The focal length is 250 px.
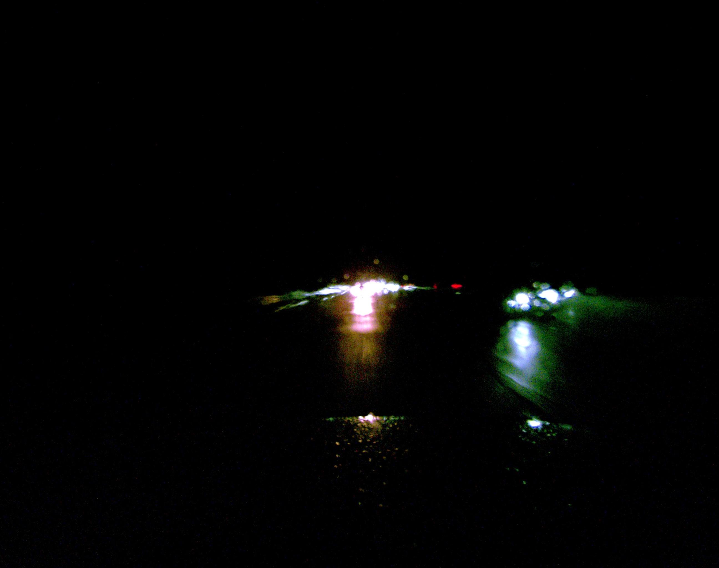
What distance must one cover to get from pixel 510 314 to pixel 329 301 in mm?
16454

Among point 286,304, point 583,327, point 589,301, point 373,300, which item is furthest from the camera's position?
point 373,300

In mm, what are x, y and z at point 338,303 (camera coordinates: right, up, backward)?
(-2029, -1503, -22942)

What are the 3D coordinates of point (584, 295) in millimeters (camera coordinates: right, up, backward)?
(14735, -596, -16682)

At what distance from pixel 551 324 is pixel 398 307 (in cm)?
941

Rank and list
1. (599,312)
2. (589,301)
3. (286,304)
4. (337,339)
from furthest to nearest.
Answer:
(286,304)
(589,301)
(599,312)
(337,339)

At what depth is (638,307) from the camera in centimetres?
1324

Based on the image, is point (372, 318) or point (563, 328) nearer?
point (563, 328)

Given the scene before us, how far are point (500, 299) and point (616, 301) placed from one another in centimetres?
755

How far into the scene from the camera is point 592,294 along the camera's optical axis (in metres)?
16.1

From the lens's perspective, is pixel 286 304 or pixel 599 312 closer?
pixel 599 312

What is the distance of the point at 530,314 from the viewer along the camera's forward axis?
40.3 ft

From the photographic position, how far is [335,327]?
1006cm

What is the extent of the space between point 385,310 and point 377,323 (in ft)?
17.6

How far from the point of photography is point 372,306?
19204mm

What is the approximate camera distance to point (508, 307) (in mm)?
12847

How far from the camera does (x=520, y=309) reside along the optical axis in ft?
41.8

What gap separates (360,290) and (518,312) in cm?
2190

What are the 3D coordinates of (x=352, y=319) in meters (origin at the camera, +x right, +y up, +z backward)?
(-0.41, -1.57, -12.24)

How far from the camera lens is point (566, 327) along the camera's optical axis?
28.7 feet

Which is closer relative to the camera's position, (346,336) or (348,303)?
(346,336)

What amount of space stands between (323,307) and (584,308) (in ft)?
52.5

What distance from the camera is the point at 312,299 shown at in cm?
2806
